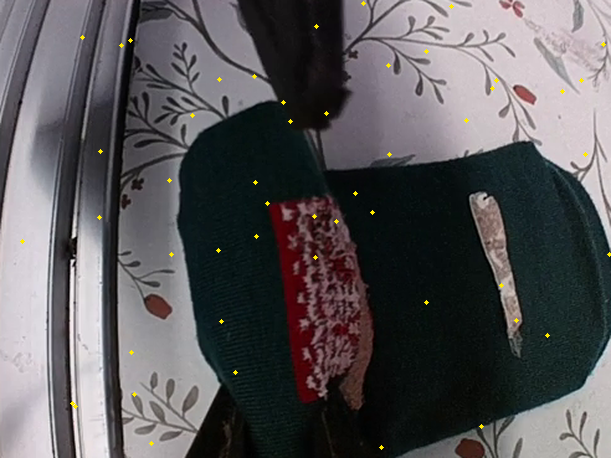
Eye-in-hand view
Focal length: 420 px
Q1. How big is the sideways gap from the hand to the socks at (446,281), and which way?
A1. 4.9cm to the right.

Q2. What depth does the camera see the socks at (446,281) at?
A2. 11.4cm.

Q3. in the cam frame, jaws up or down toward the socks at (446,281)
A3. Up.

